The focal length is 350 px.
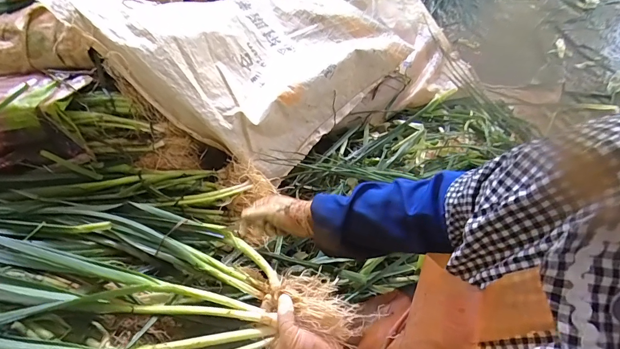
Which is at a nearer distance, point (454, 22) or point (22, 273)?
point (22, 273)

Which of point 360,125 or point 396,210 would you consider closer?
point 396,210

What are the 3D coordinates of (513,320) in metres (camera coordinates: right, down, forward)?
(0.145, 0.104, 0.248)

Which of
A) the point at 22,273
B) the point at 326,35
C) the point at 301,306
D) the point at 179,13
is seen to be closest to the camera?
the point at 301,306

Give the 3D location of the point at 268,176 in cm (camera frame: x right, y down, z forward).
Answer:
(-9.0, 0.3, 76.7)

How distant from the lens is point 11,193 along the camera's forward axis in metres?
0.651

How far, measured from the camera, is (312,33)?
89.2cm

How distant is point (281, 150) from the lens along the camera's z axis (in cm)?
80.7

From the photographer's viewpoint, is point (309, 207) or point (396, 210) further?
point (309, 207)

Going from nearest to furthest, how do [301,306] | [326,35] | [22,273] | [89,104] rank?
[301,306]
[22,273]
[89,104]
[326,35]

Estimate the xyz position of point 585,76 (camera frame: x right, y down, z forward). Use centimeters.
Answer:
(100.9, -35.8, 126.0)

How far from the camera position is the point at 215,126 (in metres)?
0.701

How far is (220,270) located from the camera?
0.512m

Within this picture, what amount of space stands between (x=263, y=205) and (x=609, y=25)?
1.665 metres

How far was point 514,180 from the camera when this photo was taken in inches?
10.36

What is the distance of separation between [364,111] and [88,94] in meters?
0.620

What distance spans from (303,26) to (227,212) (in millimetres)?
512

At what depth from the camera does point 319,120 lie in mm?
869

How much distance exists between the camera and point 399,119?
96.7 cm

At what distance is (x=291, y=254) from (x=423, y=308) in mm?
452

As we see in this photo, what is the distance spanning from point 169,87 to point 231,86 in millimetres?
136

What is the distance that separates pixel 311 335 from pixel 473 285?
0.227 meters

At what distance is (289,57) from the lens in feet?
2.869
